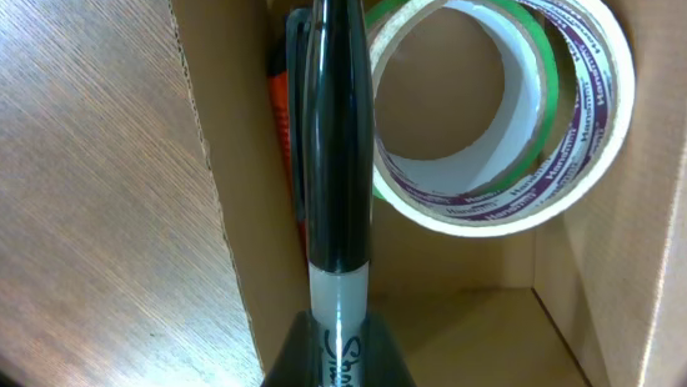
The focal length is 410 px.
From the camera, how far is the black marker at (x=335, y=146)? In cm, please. Around 6.8 cm.
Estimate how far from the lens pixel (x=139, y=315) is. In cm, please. Pixel (x=139, y=315) sits about 28.1 cm away.
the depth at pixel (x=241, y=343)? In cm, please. About 28.3 cm from the camera.
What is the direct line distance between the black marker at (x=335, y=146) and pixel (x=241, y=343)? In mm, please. approx 252 mm
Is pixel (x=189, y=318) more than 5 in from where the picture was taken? Yes.
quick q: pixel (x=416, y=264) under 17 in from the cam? Yes.
